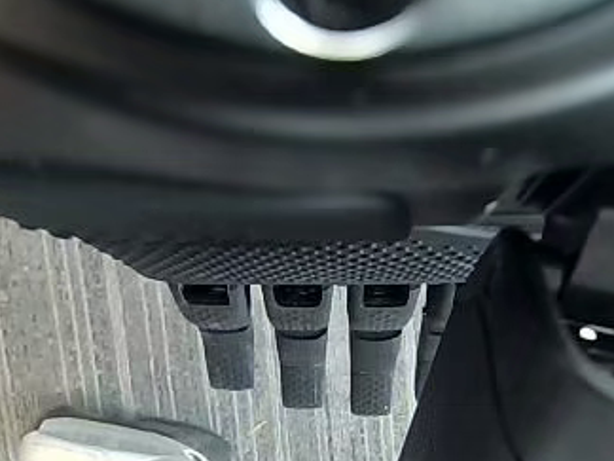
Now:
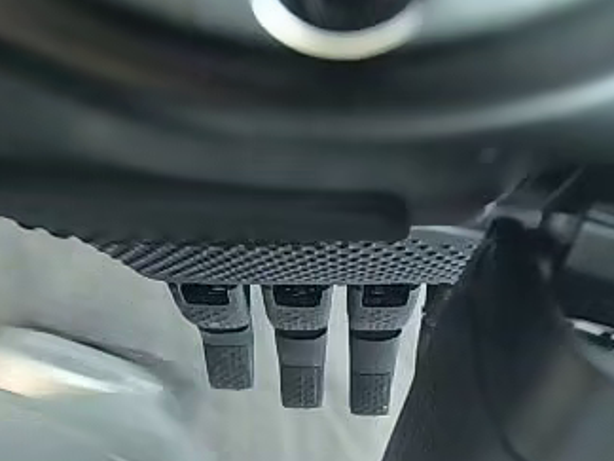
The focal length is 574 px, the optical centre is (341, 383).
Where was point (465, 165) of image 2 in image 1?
on the gripper
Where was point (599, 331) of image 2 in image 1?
on the gripper
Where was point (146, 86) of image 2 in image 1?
on the gripper
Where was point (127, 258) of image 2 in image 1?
on the gripper
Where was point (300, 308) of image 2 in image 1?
on the gripper
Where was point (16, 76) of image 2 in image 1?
on the gripper
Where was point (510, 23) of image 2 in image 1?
on the gripper
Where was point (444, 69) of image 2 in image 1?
on the gripper
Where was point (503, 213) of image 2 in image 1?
on the gripper
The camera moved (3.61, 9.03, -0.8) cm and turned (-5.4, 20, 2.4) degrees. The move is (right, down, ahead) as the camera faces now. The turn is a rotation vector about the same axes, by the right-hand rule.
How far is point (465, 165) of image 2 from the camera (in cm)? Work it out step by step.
Match in image 1: it moves with the camera, so can't triangulate
Estimated depth ~ 5.4 cm
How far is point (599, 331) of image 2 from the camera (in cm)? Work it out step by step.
Match in image 1: it moves with the camera, so can't triangulate
Estimated depth ~ 5.9 cm
